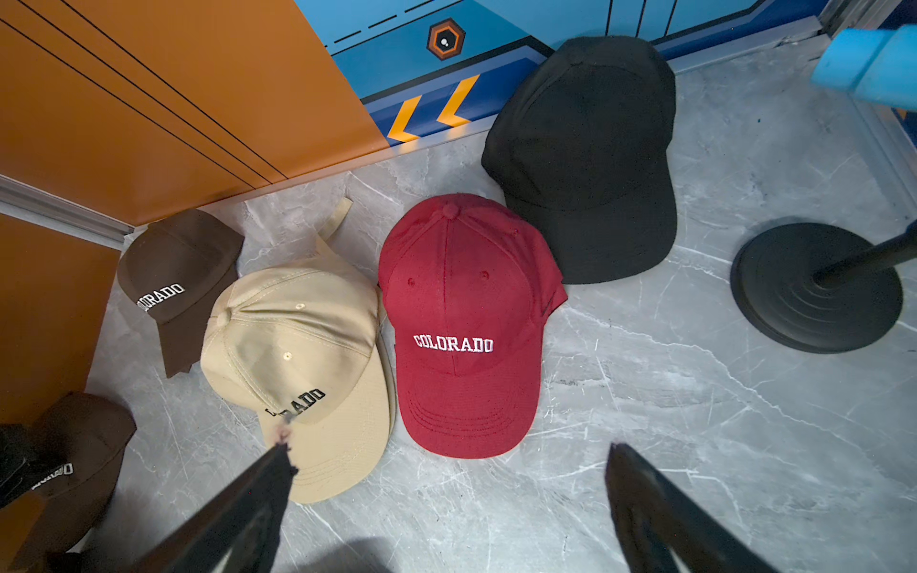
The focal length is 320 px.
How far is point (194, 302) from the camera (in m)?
0.489
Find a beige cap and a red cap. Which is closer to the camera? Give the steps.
Beige cap: at (291, 356), depth ≈ 33.7 cm
Red cap: at (469, 275), depth ≈ 28.4 cm
Depths: 28.4 < 33.7
Closer: red cap
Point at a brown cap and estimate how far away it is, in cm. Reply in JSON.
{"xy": [176, 267], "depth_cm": 46.4}
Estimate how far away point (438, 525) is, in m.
0.339
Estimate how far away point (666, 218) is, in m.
0.349
